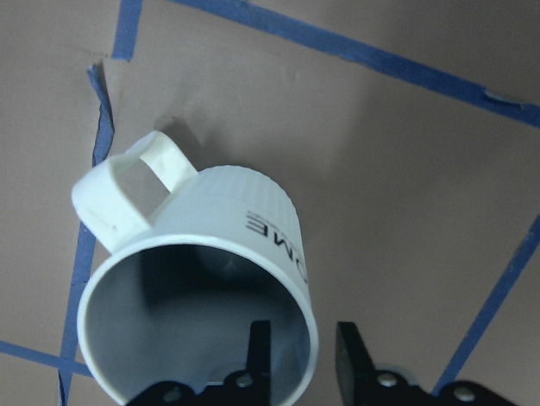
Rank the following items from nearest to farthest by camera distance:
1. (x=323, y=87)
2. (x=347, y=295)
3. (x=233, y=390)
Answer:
(x=233, y=390) → (x=323, y=87) → (x=347, y=295)

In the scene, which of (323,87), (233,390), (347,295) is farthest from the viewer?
(347,295)

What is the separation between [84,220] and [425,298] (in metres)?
0.20

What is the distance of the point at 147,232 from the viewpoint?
13.3 cm

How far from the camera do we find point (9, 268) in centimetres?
24.2

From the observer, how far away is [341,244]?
0.23 m

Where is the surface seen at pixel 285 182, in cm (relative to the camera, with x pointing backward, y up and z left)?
(-21.9, 1.1, -0.8)

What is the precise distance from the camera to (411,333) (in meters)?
0.25

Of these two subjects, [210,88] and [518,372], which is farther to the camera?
[518,372]

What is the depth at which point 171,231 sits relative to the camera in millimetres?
130

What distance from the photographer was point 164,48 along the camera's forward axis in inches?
7.73

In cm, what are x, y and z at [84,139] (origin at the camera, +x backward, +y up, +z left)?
(-21.3, 3.4, 9.8)

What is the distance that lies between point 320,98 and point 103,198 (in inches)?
4.62

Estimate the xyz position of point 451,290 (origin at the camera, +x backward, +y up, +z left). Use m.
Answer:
(-0.239, -0.053, -0.109)

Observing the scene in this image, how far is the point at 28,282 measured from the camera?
9.66 inches

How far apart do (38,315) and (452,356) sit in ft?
0.87

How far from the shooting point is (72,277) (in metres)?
0.24

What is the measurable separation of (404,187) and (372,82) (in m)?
0.06

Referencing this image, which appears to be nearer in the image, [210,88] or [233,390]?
[233,390]

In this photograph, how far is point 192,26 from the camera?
0.19m

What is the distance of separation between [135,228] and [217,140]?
0.285 ft

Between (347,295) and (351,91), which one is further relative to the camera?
(347,295)

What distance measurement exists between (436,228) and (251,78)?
0.13 m
